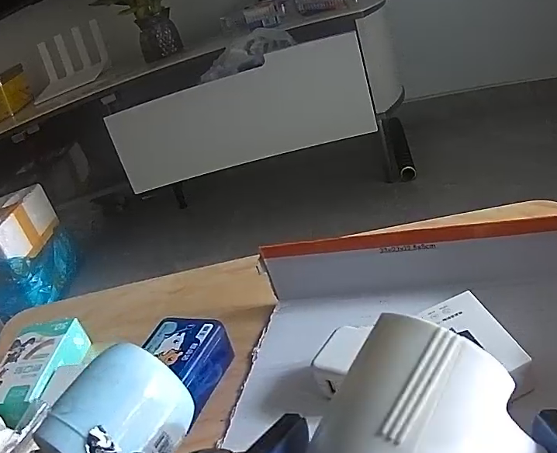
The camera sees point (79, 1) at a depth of 1.53 m.
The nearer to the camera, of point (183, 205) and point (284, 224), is point (284, 224).
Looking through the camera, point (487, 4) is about 1.44 m away.
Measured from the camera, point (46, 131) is 1.55 m away.
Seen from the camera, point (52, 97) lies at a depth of 1.53 m.
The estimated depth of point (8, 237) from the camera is 1.29 m.
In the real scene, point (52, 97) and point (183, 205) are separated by 0.50 m, point to point.
